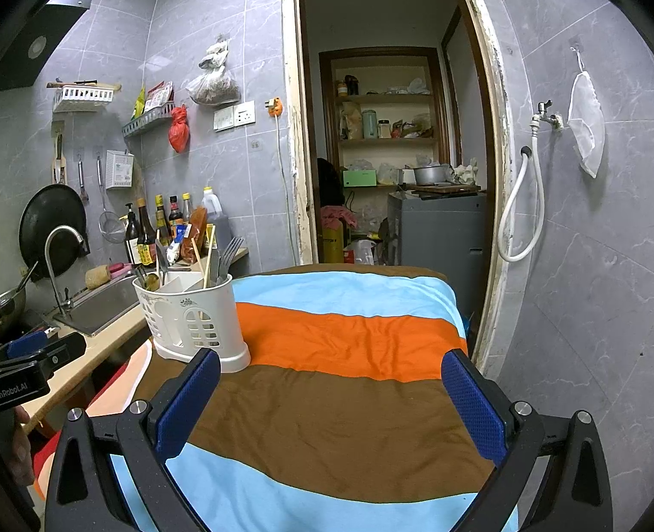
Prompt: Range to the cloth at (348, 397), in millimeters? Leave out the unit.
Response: 273

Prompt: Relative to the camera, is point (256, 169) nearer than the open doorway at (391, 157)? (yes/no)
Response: Yes.

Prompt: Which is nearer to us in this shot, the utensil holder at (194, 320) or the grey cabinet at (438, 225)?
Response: utensil holder

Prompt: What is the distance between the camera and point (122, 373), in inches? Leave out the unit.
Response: 11.9

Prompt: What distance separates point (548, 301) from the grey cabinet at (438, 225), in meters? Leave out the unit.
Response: 0.645

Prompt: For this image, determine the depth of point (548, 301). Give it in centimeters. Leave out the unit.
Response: 61.7

